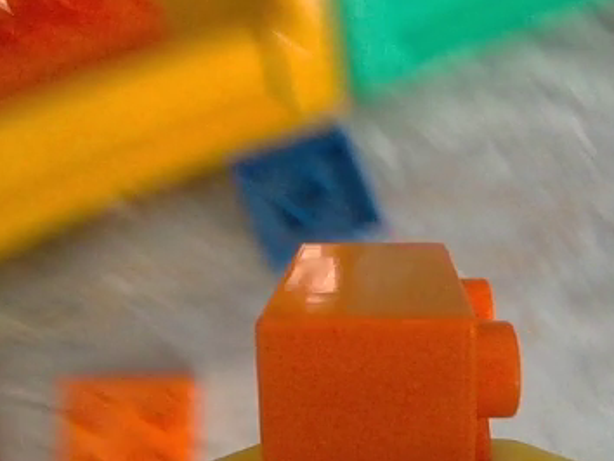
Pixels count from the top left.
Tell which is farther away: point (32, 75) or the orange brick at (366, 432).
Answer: Point (32, 75).
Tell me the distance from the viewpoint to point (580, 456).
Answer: Around 20 cm.
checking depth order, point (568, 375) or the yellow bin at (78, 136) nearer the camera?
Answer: The yellow bin at (78, 136).
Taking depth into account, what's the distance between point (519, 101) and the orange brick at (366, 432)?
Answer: Around 17 cm.
